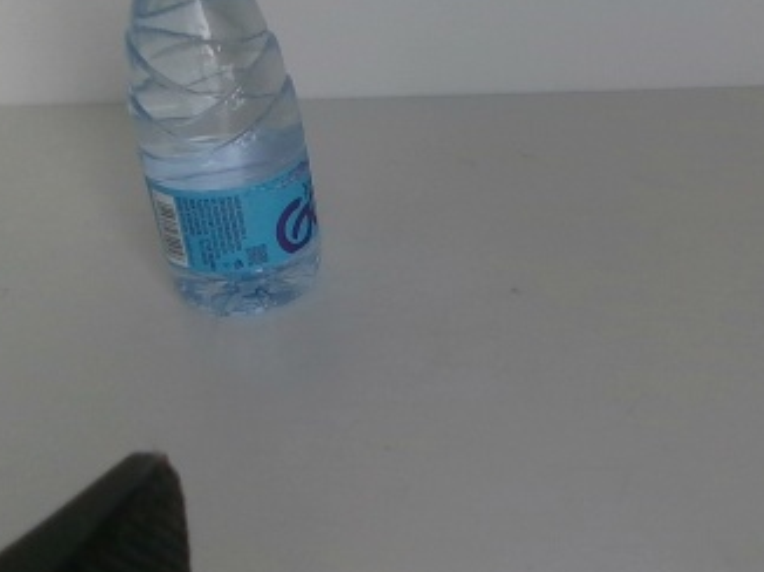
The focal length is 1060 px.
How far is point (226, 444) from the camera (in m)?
0.37
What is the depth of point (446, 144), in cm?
59.5
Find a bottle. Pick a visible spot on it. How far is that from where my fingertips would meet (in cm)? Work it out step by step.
Where the fingertips would meet: at (502, 533), depth ~ 11.9 cm
Bottle: at (214, 113), depth ~ 38.4 cm
Forward = object depth - fingertip depth = 38.4 - 11.9 = 26.5 cm
Right of the fingertips ~ -8.8 cm
Down from the fingertips ~ -8.0 cm
Distance = sqrt(forward**2 + right**2 + down**2) = sqrt(26.5**2 + (-8.8)**2 + (-8.0)**2) = 29.0 cm
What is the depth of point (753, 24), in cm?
60.6
